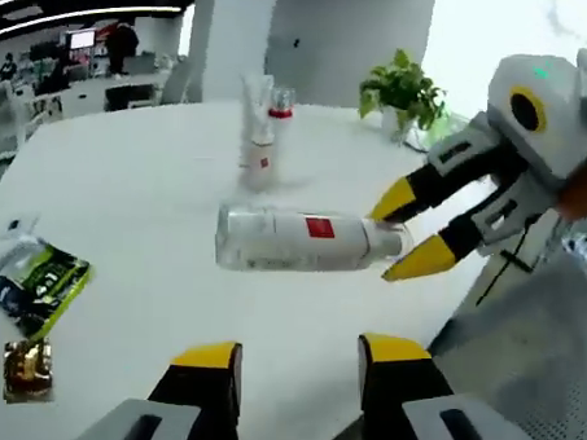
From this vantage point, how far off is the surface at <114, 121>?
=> 2.4 ft
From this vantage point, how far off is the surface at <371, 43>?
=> 7.5 ft
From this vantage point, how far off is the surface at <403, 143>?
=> 3.3 ft
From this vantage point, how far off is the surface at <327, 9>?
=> 8.2 ft
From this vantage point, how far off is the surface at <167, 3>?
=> 11.4 ft
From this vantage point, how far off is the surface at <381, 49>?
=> 7.4 ft
